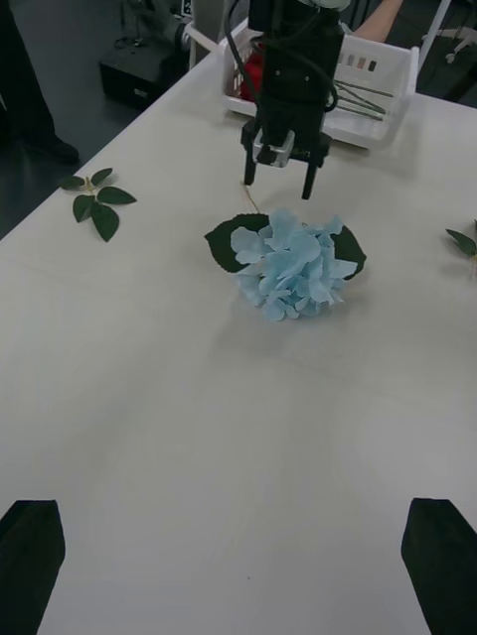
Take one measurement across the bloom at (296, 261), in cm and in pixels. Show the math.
Actual size ≈ 12.2 cm
Edges: (239, 283), (334, 248)
Size in pixels = sqrt((334 - 239)^2 + (283 - 248)^2) = 101 px
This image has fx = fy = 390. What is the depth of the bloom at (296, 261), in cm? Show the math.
Distance = focal length * actual size / size in pixels = 390 * 12.2 / 101 = 47.1 cm
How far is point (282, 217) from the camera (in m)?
0.436
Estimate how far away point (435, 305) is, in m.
0.543
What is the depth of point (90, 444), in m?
0.382
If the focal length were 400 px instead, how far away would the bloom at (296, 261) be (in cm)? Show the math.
Distance = focal length * actual size / size in pixels = 400 * 12.2 / 101 = 48.3 cm
